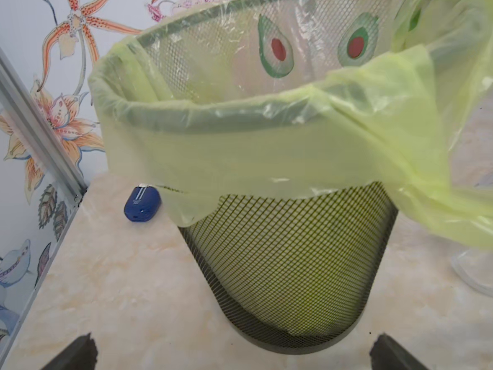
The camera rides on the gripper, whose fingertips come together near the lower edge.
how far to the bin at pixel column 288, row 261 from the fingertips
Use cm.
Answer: 10.0 centimetres
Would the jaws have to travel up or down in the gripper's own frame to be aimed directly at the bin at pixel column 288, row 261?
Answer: down
